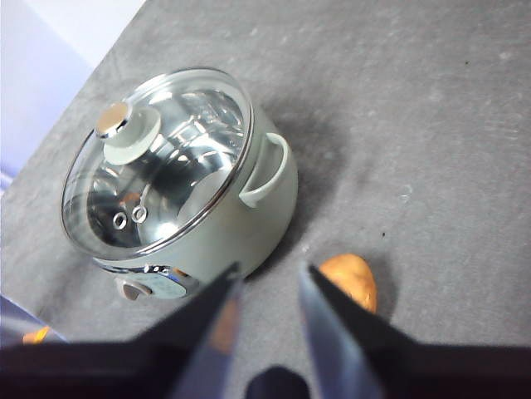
If this image were rotated a full 360 degrees, on which side of the lid seen at <161, 155> would the orange-brown potato seen at <347, 270> be, right or left?
Right.
After turning this image a quarter turn counterclockwise, is the orange-brown potato seen at <347, 270> below or above the lid seen at <161, 155>?
Above.
Stretching a string straight from the camera to each, which of the orange-brown potato seen at <347, 270> or the lid seen at <161, 155> needs more string?
The lid.
